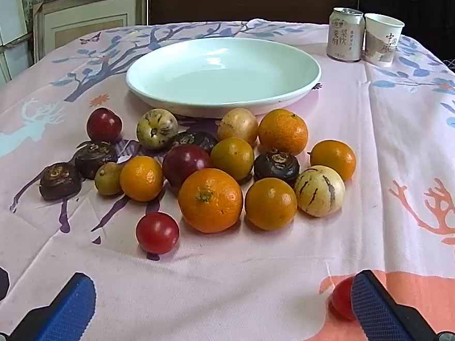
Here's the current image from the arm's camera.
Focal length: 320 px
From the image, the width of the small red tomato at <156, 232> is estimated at 1.2 inches.
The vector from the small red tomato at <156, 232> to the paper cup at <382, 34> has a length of 18.9 inches.
